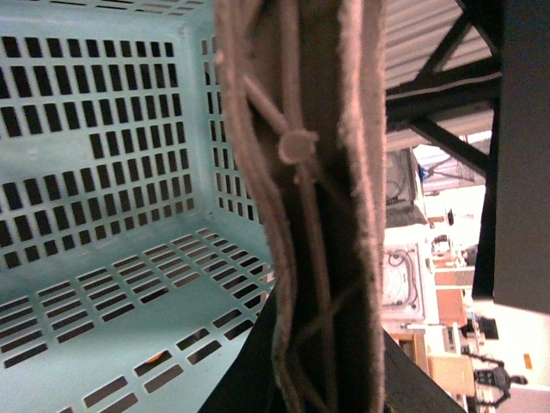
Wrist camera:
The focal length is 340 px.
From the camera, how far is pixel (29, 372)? ~22.5cm.
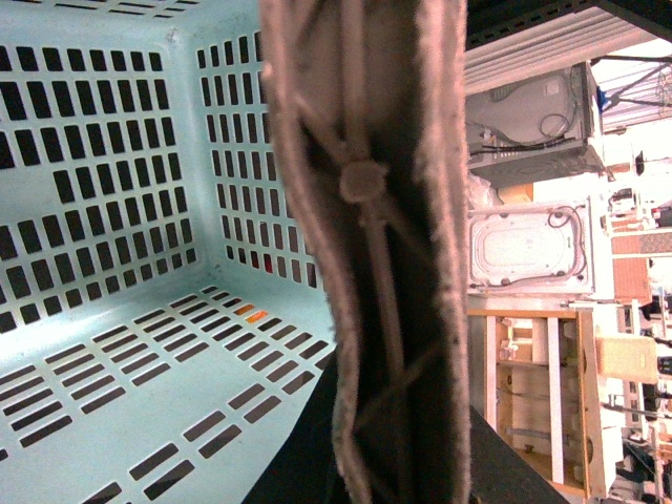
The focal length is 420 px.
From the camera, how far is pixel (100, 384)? ~25.4cm.
